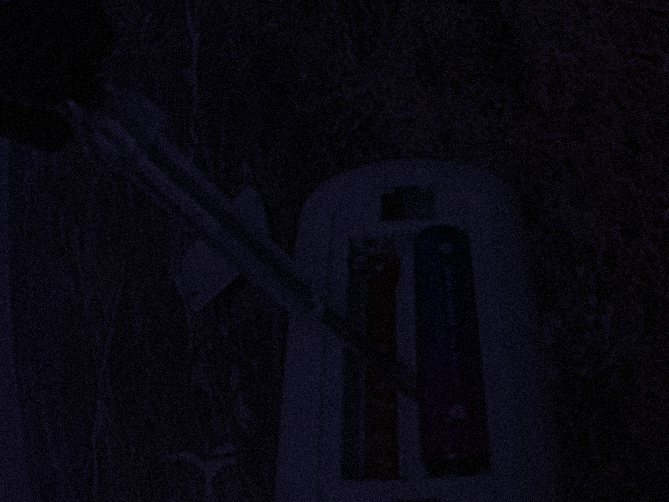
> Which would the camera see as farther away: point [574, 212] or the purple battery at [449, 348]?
Point [574, 212].
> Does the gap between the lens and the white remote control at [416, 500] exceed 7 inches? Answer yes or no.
No.
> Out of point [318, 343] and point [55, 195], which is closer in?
Point [318, 343].
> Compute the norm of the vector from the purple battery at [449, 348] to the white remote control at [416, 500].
0.9 inches.
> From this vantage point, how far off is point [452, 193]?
4.7 inches.
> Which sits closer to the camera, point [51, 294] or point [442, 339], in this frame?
Point [442, 339].
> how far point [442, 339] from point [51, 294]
16.4 inches.
